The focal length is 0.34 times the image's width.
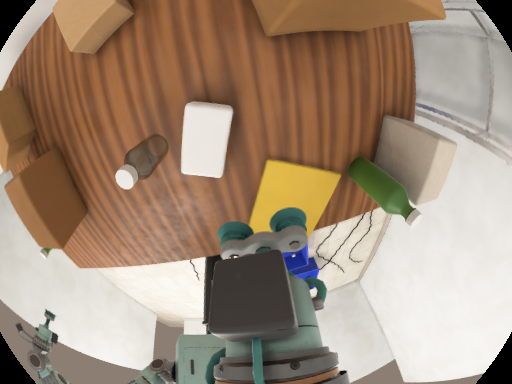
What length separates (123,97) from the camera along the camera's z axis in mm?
240

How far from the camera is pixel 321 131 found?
13.57 inches

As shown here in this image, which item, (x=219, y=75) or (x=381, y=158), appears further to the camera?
(x=381, y=158)

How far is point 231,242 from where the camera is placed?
0.132 metres

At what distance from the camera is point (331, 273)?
8.223 ft

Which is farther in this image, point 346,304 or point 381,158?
point 346,304

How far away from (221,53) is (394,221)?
2503mm

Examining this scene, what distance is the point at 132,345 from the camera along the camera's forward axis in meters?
1.659

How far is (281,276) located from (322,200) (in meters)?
0.411

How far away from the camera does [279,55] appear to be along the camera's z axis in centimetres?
25.1

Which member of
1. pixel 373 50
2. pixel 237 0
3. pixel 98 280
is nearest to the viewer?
pixel 237 0

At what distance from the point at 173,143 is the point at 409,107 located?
24.38 inches

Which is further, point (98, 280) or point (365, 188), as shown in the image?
point (98, 280)

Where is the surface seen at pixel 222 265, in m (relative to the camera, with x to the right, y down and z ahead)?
(-0.015, 0.032, 0.072)

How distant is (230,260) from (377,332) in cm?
385.5

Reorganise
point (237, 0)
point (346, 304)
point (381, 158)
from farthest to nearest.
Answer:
point (346, 304) → point (381, 158) → point (237, 0)

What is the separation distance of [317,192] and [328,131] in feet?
0.501

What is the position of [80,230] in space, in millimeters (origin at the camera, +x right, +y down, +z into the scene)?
(-619, 136, 387)

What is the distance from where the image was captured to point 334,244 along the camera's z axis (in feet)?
6.635

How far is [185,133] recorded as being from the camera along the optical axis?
0.262m

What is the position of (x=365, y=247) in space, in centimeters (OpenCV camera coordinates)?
(169.7, 86.0, 226.7)

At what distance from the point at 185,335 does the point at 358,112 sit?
37.11 inches

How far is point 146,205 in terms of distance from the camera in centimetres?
38.0
